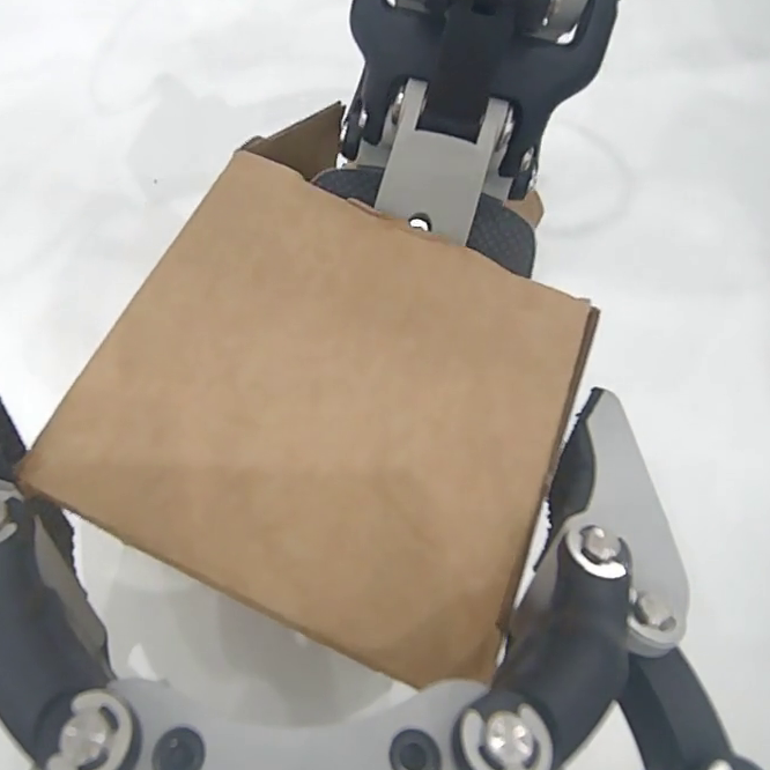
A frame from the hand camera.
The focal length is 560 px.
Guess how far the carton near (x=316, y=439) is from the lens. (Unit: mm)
92 mm
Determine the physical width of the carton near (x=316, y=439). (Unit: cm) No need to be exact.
8 cm
